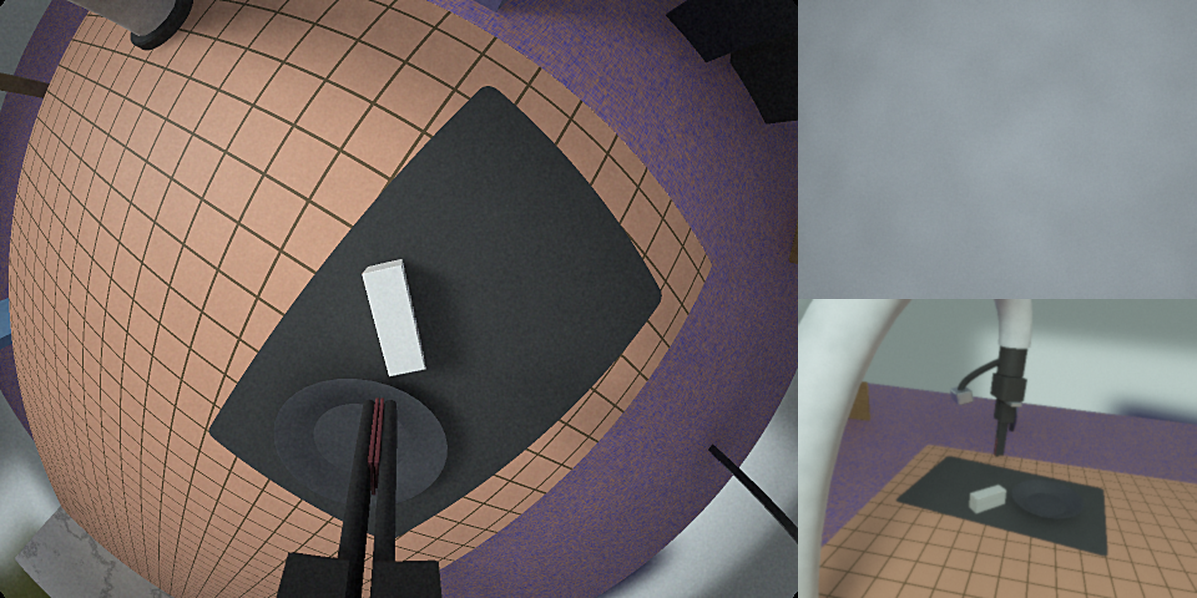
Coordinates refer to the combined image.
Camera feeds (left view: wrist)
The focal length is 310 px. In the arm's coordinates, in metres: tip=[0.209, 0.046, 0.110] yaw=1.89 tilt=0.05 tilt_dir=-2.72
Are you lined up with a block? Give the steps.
Block: at (394, 317)
Going straight down, the gripper lands at: (388, 341)
Error right in the picture ≈ 0.004 m
Error up in the picture ≈ 0.019 m
Picture right, in the arm's axes = (cos(yaw), sin(yaw)) = (cos(1.89), sin(1.89)) = (-0.314, 0.949)
Picture up, in the arm's axes = (-sin(yaw), cos(yaw)) = (-0.949, -0.314)
Move = error right × picture right + error up × picture up = 0.004 × (-0.314, 0.949) + 0.019 × (-0.949, -0.314) = (-0.019, -0.002) m
Goal = tip + move = (0.209, 0.046) + (-0.019, -0.002) = (0.190, 0.044) m
Length of the move = √((-0.019)² + (-0.002)²) = 0.019 m
Lined up (within 0.02 m)? 0.019 < 0.02, so yes
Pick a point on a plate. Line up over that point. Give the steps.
Plate: at (332, 435)
Going straight down, the gripper lands at: (388, 341)
Error right in the picture ≈ -0.064 m
Error up in the picture ≈ -0.122 m
Picture right, in the arm's axes = (cos(yaw), sin(yaw)) = (cos(1.89), sin(1.89)) = (-0.314, 0.949)
Picture up, in the arm's axes = (-sin(yaw), cos(yaw)) = (-0.949, -0.314)
Move = error right × picture right + error up × picture up = -0.064 × (-0.314, 0.949) + (-0.122) × (-0.949, -0.314) = (0.136, -0.022) m
Goal = tip + move = (0.209, 0.046) + (0.136, -0.022) = (0.345, 0.024) m
Length of the move = √(0.136² + (-0.022)²) = 0.138 m
Lined up already (within 0.02 m)? 0.138 ≥ 0.02, so no
